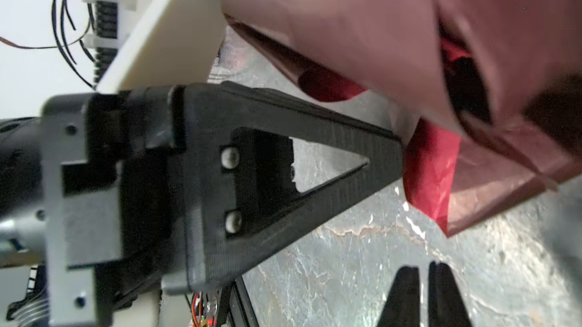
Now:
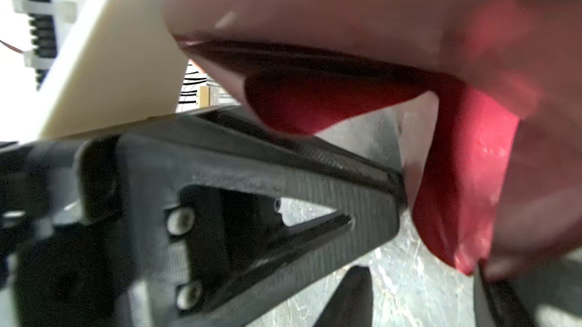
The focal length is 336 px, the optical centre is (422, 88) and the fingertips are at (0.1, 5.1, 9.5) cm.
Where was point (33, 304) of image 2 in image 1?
[128, 206]
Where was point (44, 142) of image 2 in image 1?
[135, 89]
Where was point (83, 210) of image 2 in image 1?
[171, 135]
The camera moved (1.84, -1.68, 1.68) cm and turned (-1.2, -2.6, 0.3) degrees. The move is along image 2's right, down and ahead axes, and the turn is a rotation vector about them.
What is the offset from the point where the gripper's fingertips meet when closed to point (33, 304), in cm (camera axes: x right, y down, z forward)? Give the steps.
Match in image 1: (128, 206)
Lens distortion: small
With the camera's turn undone = (128, 206) rotated by (1.2, 2.6, -0.3) degrees = (156, 195)
Shift in x = 156 - 33 = 123 px
Pixels from centre = 156 - 422 = -266 px
Depth = (focal length · move right - pixels from centre · move ahead) / shift = (336 · 1.84 - (-266) · 1.68) / 123 = (618.24 - (-446.88)) / 123 = 1065.12 / 123 = 8.7 cm
Right of the camera ≈ -10.1 cm
Down from the camera ≈ 5.2 cm
Offset = (right, down, depth) - fingertips = (-10.1, 5.2, 8.7) - (0.1, 5.1, 9.5) = (-10.2, 0.1, -0.8) cm
Between the fingers? no
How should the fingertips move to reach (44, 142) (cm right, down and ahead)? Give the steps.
Match in image 1: (135, 89)
Lens distortion: small
With the camera's turn undone = (135, 89) rotated by (1.2, 2.6, -0.3) degrees = (160, 83)
Shift in x = 160 - 44 = 116 px
Pixels from centre = 160 - 422 = -262 px
Depth = (focal length · move right - pixels from centre · move ahead) / shift = (336 · 1.84 - (-262) · 1.68) / 116 = (618.24 - (-440.16)) / 116 = 1058.4 / 116 = 9.1 cm
Right of the camera = (x - centre x) · depth / focal length = (44 - 422) · 9.1 / 336 = -10.2 cm
Down from the camera = (y - centre y) · depth / focal length = (142 - 88) · 9.1 / 336 = 1.5 cm
Offset = (right, down, depth) - fingertips = (-10.2, 1.5, 9.1) - (0.1, 5.1, 9.5) = (-10.3, -3.6, -0.4) cm
Between the fingers? no
